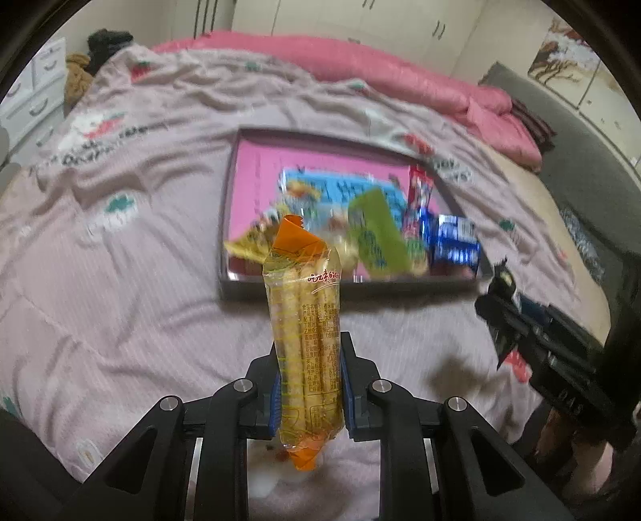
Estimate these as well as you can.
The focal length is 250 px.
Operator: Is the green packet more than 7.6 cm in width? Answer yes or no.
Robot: No
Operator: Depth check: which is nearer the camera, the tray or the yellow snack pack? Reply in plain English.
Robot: I'd say the yellow snack pack.
